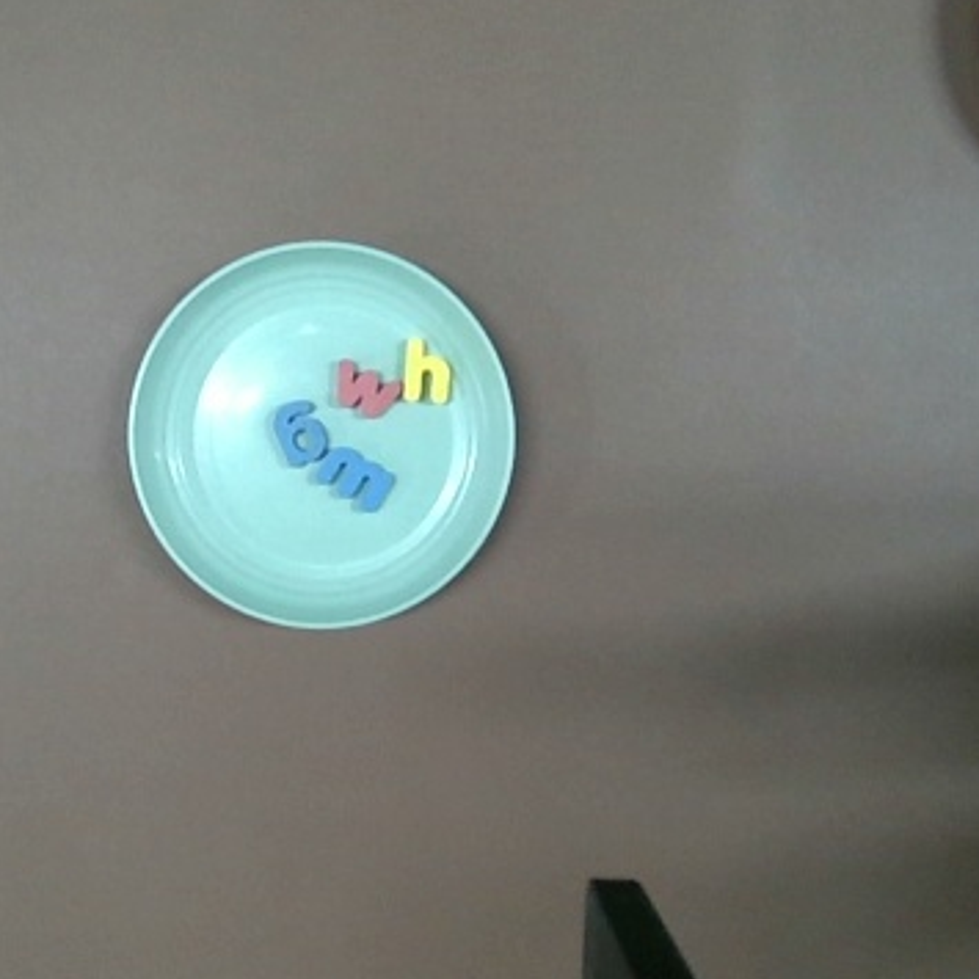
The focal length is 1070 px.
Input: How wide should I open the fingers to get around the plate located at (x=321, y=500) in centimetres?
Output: 20.1 centimeters
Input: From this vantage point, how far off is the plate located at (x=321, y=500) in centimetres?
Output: 57.8 centimeters
